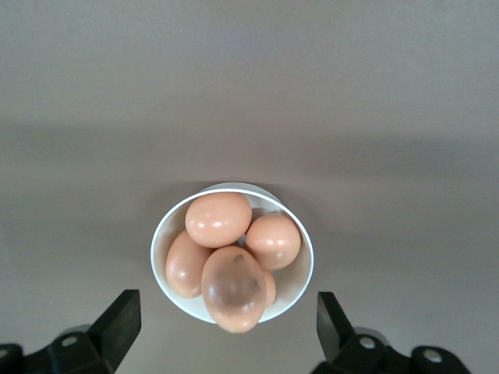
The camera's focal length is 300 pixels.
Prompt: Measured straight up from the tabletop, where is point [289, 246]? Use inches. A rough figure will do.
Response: 2 inches.

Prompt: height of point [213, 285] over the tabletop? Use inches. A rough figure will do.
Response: 3 inches.

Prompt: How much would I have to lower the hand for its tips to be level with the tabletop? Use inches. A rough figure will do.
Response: 4 inches.

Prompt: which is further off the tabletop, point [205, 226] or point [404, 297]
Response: Point [205, 226].

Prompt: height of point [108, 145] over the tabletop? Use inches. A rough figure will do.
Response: 0 inches.

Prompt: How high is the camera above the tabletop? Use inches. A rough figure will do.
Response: 9 inches.

